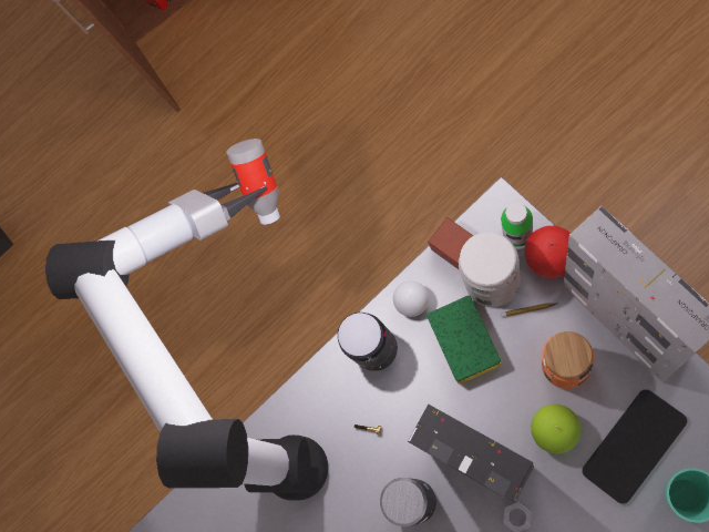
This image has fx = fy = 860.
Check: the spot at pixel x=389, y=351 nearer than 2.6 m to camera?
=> Yep
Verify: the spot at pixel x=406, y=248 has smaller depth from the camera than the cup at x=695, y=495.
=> Nope
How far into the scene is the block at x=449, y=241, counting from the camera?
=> ~1.35 m
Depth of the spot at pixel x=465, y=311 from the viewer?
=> ~1.33 m
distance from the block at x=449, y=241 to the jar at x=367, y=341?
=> ~0.22 m
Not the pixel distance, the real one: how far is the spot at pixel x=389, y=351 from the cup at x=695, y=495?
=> ~0.48 m
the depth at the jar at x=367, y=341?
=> ~1.25 m
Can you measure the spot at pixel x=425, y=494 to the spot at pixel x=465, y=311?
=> ~0.29 m
